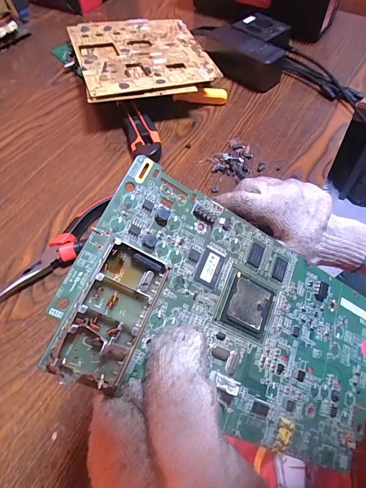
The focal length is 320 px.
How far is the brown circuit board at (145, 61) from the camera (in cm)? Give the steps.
Edge pixels: (78, 65), (205, 52)
Real size ~ 20.8 cm
Size in the image = sqrt((205 - 78)**2 + (65 - 52)**2) = 128 px
Depth = focal length * real size / size in the image = 320 * 20.8 / 128 = 52.0 cm
